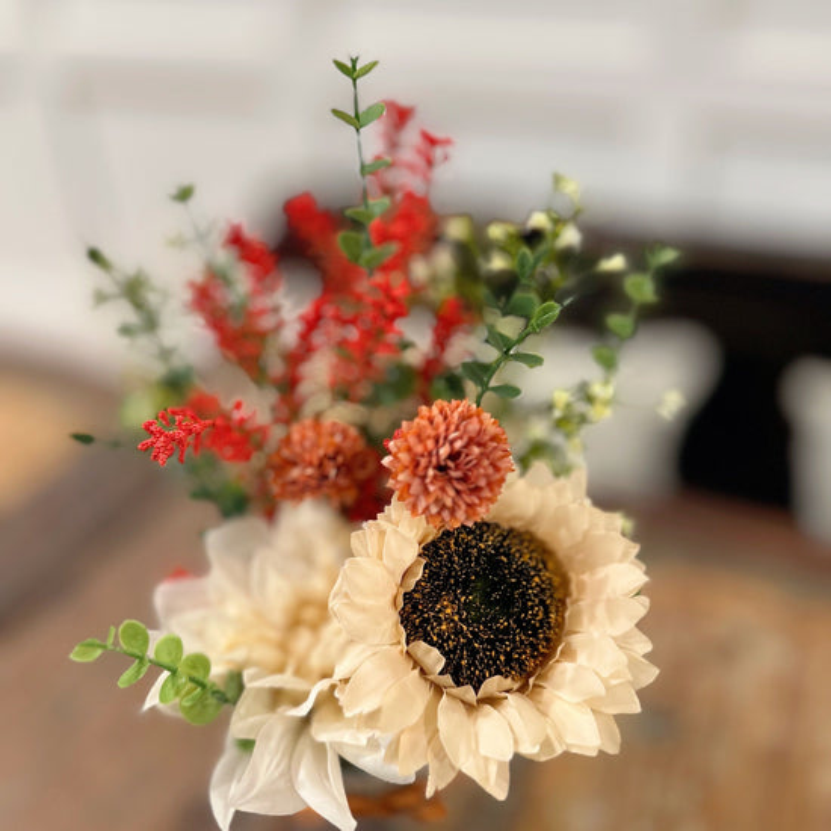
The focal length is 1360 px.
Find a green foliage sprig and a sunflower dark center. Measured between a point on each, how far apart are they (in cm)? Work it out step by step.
Green foliage sprig: pixel (367, 207), depth ~ 51.9 cm
Sunflower dark center: pixel (487, 603), depth ~ 49.5 cm
Gap in the image plane ~ 15.5 cm
Depth gap = 51.9 - 49.5 = 2.4 cm
Total distance = sqrt(gap in the image plane**2 + depth gap**2) = sqrt(15.5**2 + 2.4**2) = 15.7 cm
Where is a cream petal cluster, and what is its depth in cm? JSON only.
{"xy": [499, 703], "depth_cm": 49.2}
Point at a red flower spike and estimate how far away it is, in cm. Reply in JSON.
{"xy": [242, 304], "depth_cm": 58.4}
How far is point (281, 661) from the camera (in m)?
0.56
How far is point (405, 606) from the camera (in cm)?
49.3
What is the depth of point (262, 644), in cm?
56.7
